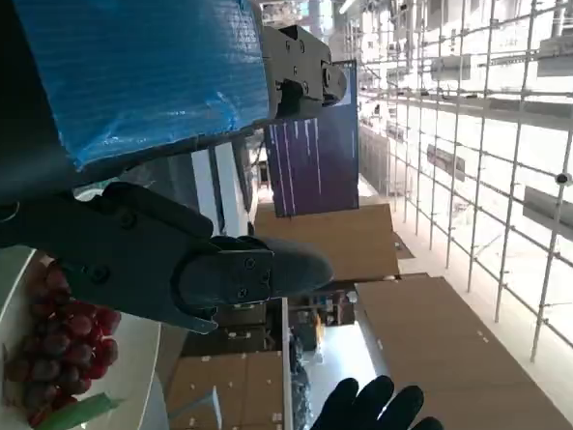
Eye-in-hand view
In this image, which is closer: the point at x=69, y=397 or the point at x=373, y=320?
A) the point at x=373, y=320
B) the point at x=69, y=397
B) the point at x=69, y=397
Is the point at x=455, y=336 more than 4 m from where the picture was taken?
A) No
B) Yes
A) No
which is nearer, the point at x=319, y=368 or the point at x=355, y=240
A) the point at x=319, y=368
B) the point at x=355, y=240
A) the point at x=319, y=368
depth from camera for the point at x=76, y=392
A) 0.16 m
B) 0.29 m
B) 0.29 m
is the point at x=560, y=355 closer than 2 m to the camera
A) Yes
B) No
B) No
